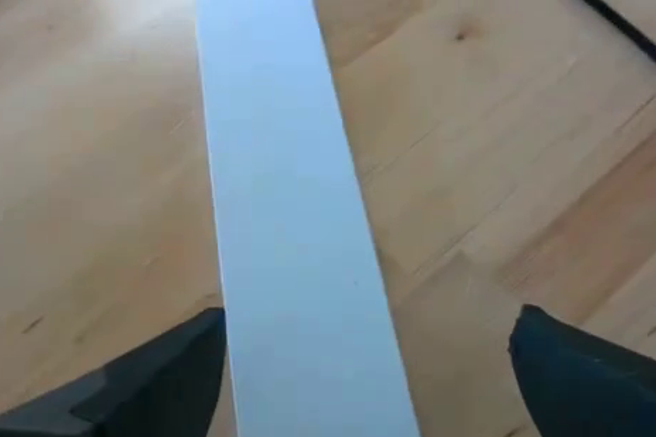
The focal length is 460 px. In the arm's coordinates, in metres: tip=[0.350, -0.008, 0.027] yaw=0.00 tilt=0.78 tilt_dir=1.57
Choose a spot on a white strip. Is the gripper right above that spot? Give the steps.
White strip: at (327, 423)
Spot straight below the gripper: (355, 363)
Error right in the image ≈ -0.009 m
Error up in the image ≈ -0.018 m
Image right, in the arm's axes = (cos(yaw), sin(yaw)) = (cos(0.00), sin(0.00)) = (1.000, 0.000)
Image up, in the arm's axes = (-sin(yaw), cos(yaw)) = (0.000, 1.000)
Move = error right × image right + error up × image up = -0.009 × (1.000, 0.000) + (-0.018) × (0.000, 1.000) = (-0.009, -0.018) m
New position = tip + move = (0.350, -0.008) + (-0.009, -0.018) = (0.341, -0.026) m
Length of the move = √((-0.009)² + (-0.018)²) = 0.02012 m
Lined up (within 0.02 m)? 0.02012 ≥ 0.02, so no
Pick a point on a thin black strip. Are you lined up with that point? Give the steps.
Thin black strip: at (641, 41)
Spot straight below the gripper: (355, 363)
Error right in the image ≈ 0.124 m
Error up in the image ≈ 0.133 m
Image right, in the arm's axes = (cos(yaw), sin(yaw)) = (cos(0.00), sin(0.00)) = (1.000, 0.000)
Image up, in the arm's axes = (-sin(yaw), cos(yaw)) = (0.000, 1.000)
Move = error right × image right + error up × image up = 0.124 × (1.000, 0.000) + 0.133 × (0.000, 1.000) = (0.124, 0.133) m
New position = tip + move = (0.350, -0.008) + (0.124, 0.133) = (0.474, 0.125) m
Length of the move = √(0.124² + 0.133²) = 0.182 m
Lined up (within 0.02 m)? 0.182 ≥ 0.02, so no
